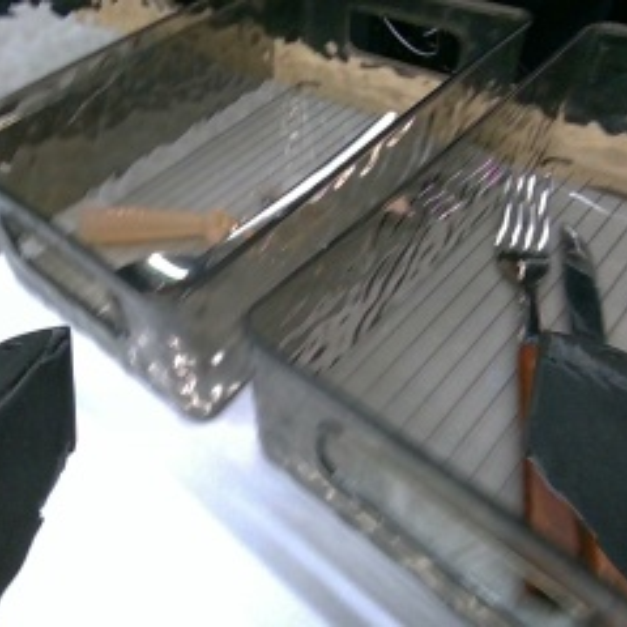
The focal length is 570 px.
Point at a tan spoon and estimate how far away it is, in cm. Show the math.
Pixel: (111, 225)
Edges: (79, 225), (233, 225)
Span in pixels = 233 - 79 = 154 px
Real span: about 8.4 cm
Depth = focal length * real span / span in pixels = 570 * 8.4 / 154 = 31.1 cm
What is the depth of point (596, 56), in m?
0.280
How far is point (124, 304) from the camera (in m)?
0.201
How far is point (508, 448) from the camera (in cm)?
21.4
